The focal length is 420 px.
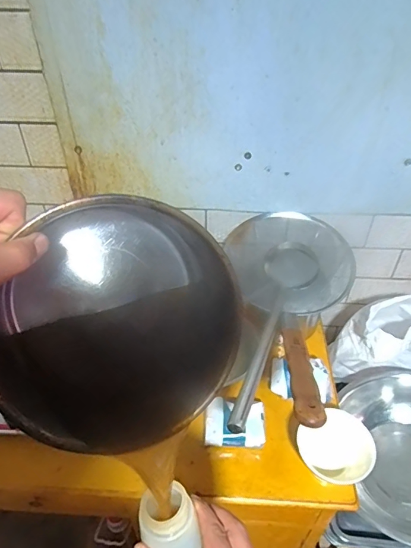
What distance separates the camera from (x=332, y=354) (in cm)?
113.0

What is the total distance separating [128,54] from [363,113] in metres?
0.487

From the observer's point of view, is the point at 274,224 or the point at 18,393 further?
the point at 274,224

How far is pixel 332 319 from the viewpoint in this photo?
4.263 feet

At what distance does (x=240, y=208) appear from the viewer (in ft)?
3.419

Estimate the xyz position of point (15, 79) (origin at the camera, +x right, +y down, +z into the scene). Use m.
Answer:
(-0.387, -0.395, 0.854)

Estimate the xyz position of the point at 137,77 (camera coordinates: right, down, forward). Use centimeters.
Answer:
(-13.5, -39.1, 83.4)

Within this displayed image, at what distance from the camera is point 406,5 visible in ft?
2.395

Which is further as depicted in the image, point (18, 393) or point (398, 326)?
point (398, 326)

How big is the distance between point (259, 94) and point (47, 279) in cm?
63.3

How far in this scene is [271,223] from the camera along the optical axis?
104.4 centimetres

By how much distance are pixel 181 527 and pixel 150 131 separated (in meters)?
0.758

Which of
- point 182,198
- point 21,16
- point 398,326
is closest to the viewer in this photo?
point 21,16

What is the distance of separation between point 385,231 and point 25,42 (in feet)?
2.999

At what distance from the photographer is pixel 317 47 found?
78.2 cm

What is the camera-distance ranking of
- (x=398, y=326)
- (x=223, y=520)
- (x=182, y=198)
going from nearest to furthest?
(x=223, y=520)
(x=182, y=198)
(x=398, y=326)

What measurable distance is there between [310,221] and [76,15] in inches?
25.58

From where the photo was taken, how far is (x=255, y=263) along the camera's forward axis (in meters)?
1.069

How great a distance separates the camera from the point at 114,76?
2.759 feet

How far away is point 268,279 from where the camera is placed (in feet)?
3.204

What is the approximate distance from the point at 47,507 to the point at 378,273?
998 millimetres

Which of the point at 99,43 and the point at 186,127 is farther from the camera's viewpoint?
the point at 186,127

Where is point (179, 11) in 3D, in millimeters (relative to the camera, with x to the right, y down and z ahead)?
(-47, -469, 748)
